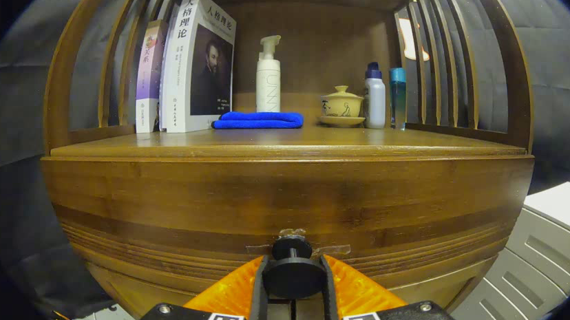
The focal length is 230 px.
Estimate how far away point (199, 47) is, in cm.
27.1
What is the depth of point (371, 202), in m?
0.144
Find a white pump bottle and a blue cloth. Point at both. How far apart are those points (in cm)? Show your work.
White pump bottle: pixel (268, 65), depth ≈ 35.1 cm
Blue cloth: pixel (234, 120), depth ≈ 33.7 cm
Difference in the image plane ≈ 12.6 cm
Depth difference = 35.1 − 33.7 = 1.4 cm
Distance = √(difference in the image plane² + depth difference²) = √(12.6² + 1.4²) = 12.7 cm
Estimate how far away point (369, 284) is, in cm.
9.6
